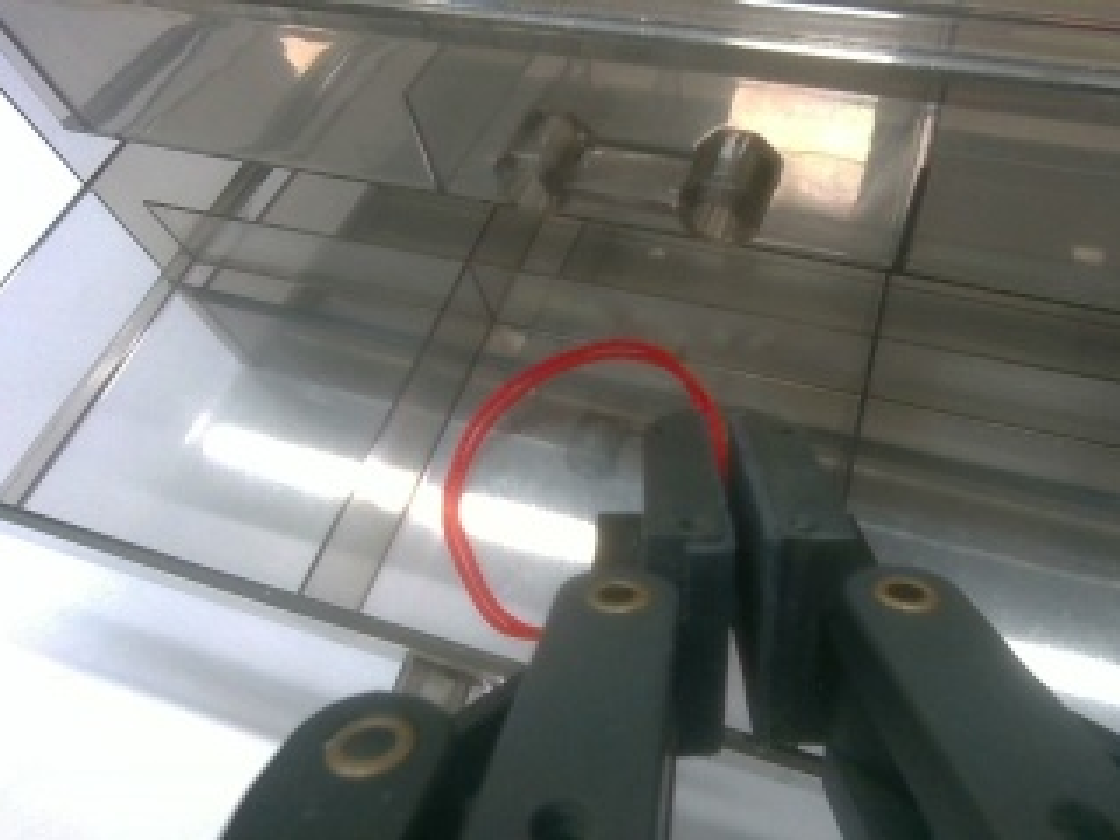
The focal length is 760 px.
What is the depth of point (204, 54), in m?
0.112
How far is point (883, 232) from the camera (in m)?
0.100
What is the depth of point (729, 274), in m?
0.201
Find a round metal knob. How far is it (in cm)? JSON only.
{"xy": [729, 173], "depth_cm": 9.5}
